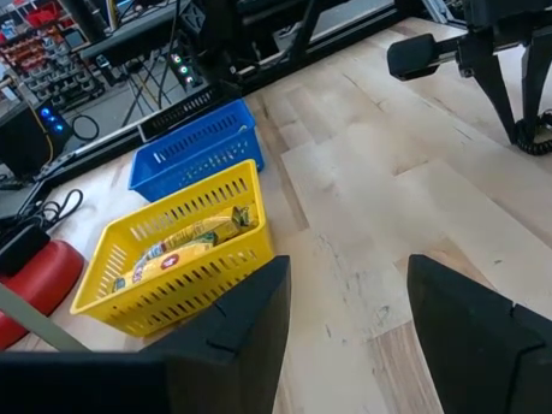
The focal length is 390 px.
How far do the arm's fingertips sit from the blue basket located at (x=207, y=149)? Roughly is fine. 0.34 metres
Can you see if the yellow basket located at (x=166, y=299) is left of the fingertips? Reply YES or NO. YES
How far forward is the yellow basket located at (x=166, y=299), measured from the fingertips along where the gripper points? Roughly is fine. 0.15 metres
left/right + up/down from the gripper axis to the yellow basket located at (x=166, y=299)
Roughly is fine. left: 0.12 metres; down: 0.11 metres
